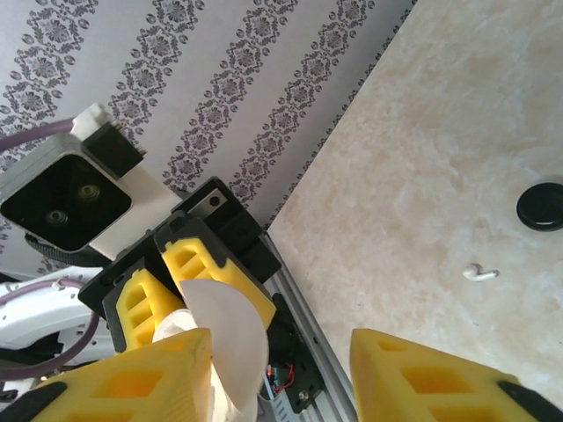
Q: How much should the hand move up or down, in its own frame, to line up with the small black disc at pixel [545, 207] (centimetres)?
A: 6 centimeters down
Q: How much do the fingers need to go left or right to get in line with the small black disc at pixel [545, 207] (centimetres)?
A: 25 centimeters to the right
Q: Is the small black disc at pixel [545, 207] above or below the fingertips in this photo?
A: Above
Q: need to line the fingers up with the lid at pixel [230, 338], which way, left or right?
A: Left
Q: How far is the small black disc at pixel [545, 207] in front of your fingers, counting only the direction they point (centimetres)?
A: 23 centimeters
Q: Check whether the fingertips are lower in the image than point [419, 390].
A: No
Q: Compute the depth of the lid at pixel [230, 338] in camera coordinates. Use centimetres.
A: 10 centimeters
